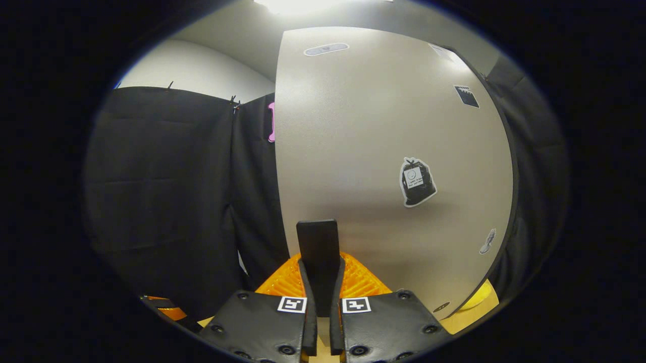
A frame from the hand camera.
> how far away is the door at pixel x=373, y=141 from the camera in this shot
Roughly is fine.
approximately 15 cm
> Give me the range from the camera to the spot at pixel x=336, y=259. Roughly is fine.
approximately 12 cm
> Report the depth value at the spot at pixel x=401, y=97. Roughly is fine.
approximately 14 cm
